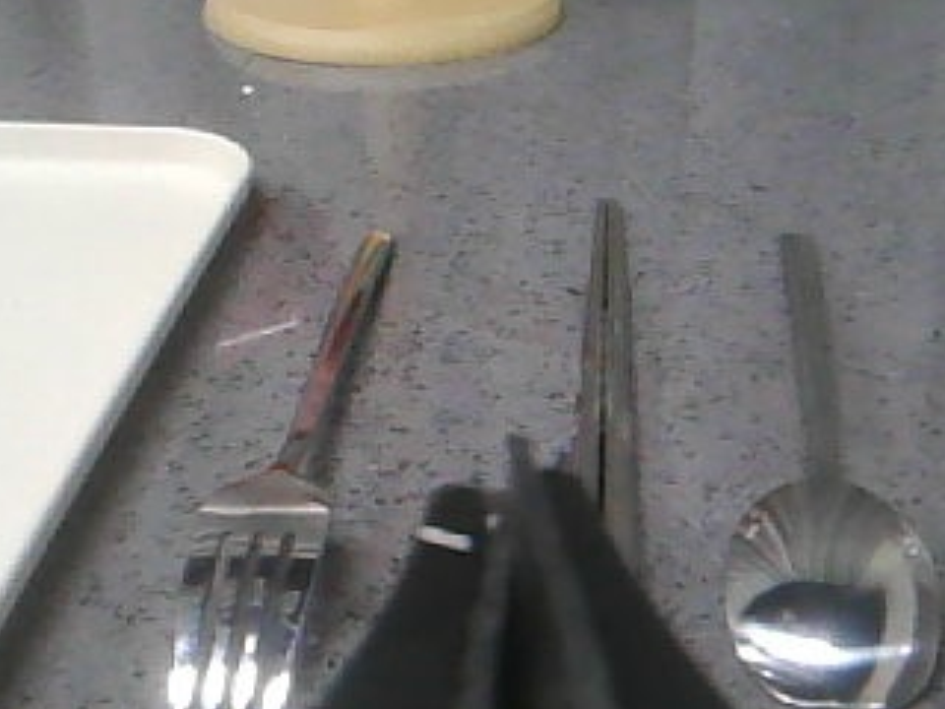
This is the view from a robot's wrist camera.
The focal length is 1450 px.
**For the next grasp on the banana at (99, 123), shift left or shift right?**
can't see any banana

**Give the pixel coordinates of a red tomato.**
no red tomato in this image

**Point to a fork, then give the depth in centimetres.**
(290, 483), 27 centimetres

**Where in the image do you see the spoon, and how far from the camera (in centimetres)?**
(825, 536), 27 centimetres

